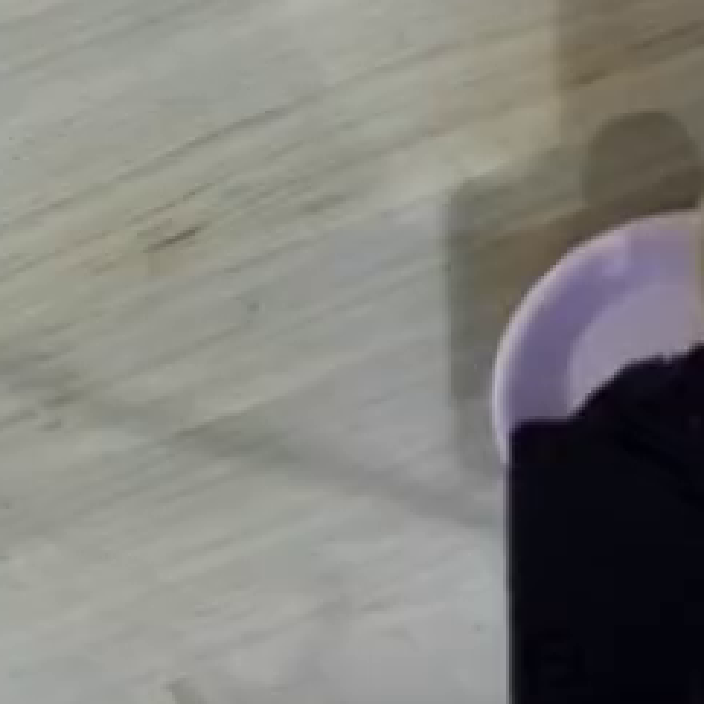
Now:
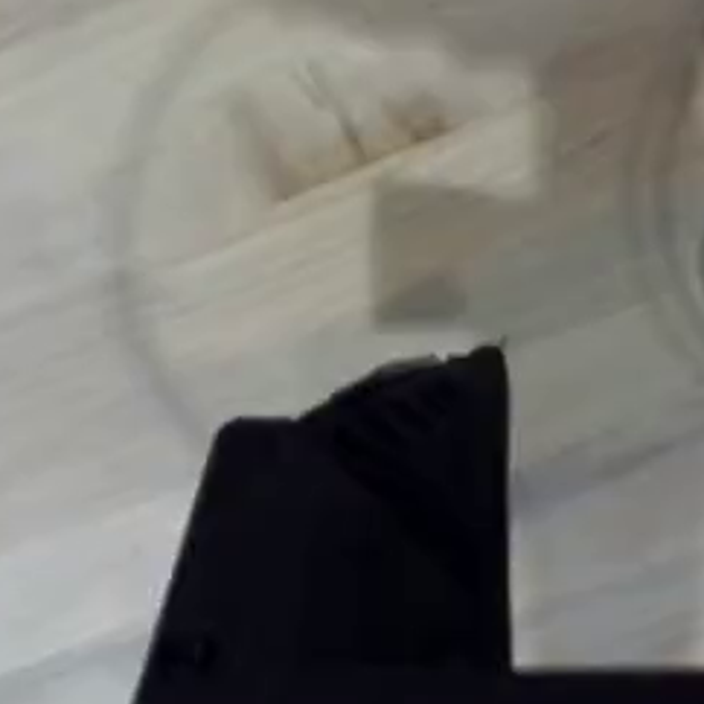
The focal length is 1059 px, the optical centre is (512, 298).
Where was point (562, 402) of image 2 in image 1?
out of view
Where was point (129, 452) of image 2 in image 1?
out of view
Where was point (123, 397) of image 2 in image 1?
out of view
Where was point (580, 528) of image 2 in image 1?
out of view
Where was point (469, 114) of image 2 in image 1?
out of view
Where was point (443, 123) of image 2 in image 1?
out of view
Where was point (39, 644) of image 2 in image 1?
out of view
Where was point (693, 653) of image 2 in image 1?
out of view
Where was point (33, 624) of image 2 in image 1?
out of view
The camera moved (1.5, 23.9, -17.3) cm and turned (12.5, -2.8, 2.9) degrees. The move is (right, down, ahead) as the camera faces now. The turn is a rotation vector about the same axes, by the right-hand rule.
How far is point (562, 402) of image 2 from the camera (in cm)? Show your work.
Same point in image 1: out of view, so can't triangulate
Estimated depth ≈ 43.3 cm
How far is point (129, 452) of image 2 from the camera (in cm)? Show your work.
Same point in image 1: out of view, so can't triangulate
Estimated depth ≈ 42.5 cm
